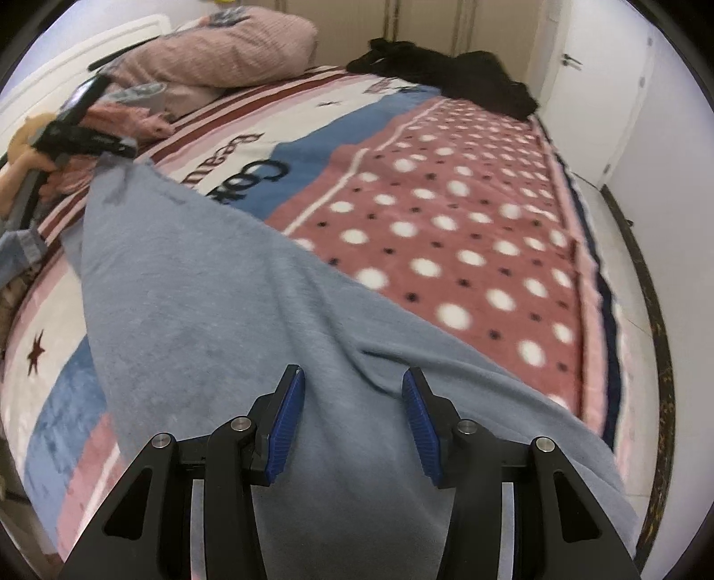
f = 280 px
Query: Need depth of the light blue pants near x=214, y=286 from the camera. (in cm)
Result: 16.4
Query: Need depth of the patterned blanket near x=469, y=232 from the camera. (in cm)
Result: 21.4
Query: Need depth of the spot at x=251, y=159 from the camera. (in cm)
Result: 29.6
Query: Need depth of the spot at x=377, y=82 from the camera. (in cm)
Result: 59.0
